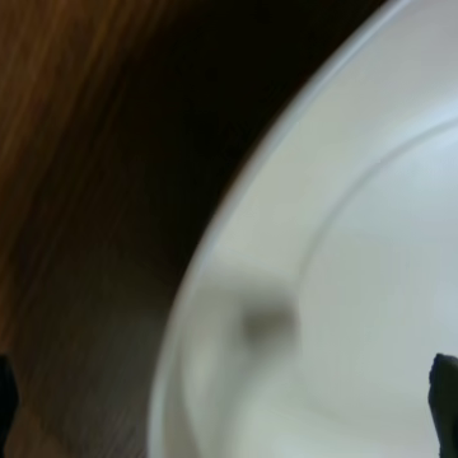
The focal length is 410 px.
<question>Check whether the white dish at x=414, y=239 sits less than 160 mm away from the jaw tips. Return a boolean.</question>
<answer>true</answer>
